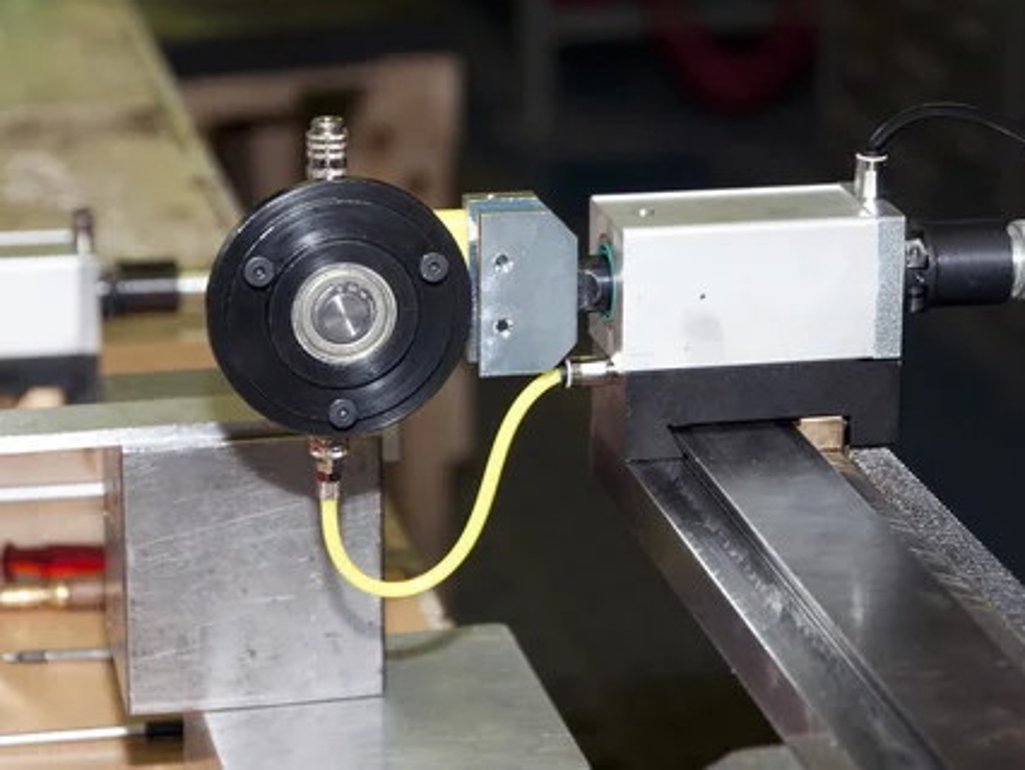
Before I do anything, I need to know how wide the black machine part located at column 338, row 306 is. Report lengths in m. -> I'd estimate 0.071 m.
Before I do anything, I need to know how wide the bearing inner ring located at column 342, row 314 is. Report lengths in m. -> I'd estimate 0.029 m.
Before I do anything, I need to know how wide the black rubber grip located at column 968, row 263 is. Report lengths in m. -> I'd estimate 0.023 m.
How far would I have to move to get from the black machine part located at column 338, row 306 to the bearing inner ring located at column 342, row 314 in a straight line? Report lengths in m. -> Estimated: 0.002 m.
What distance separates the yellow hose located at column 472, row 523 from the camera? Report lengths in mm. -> About 947 mm from the camera.
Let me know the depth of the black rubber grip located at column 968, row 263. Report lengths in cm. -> That's 95.0 cm.
